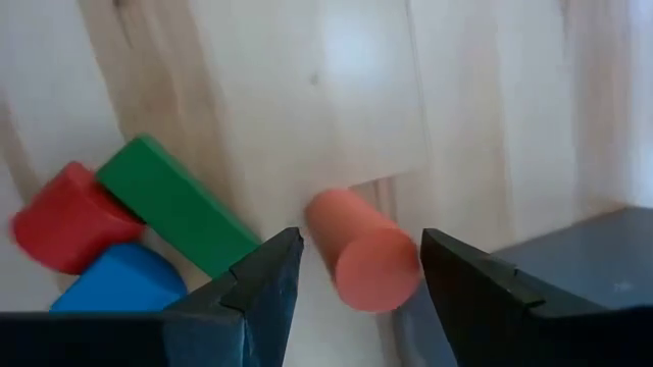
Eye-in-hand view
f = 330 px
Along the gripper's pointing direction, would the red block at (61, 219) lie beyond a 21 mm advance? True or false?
False
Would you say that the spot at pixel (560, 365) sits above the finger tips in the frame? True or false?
False
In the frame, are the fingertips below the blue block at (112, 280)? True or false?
False
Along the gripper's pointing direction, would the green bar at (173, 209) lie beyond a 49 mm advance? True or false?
False
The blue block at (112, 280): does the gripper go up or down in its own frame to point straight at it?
Down
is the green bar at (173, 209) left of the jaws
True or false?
True
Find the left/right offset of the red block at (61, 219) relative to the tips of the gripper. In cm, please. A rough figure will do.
Left by 11 cm
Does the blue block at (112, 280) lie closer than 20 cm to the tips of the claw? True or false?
True
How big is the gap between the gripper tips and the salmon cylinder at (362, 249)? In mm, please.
6 mm
